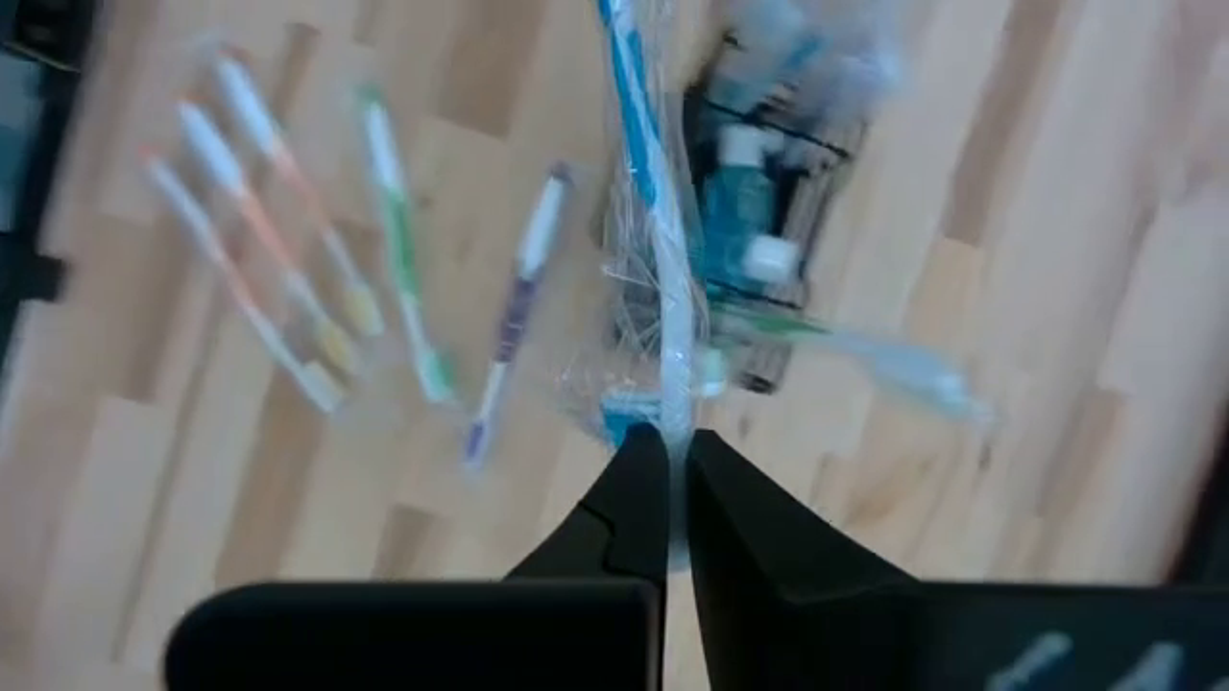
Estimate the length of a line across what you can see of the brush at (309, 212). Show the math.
Actual span ≈ 18.2 cm
Opposite edges: (219, 50), (378, 334)
Apparent span = √((378 - 219)² + (334 - 50)²) = 325 px
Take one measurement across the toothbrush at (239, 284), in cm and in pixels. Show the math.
Actual span ≈ 17.7 cm
Opposite edges: (144, 161), (335, 408)
Apparent span = √((335 - 144)² + (408 - 161)²) = 312 px
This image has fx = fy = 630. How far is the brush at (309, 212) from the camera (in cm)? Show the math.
Depth = focal length × actual span / apparent span = 630 × 18.2 / 325 = 35.3 cm
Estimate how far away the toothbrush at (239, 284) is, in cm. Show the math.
Depth = focal length × actual span / apparent span = 630 × 17.7 / 312 = 35.7 cm
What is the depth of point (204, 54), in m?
0.35
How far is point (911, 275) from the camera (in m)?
0.38
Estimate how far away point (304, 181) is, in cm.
35.8
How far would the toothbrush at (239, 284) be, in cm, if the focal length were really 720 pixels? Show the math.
Depth = focal length × actual span / apparent span = 720 × 17.7 / 312 = 40.8 cm
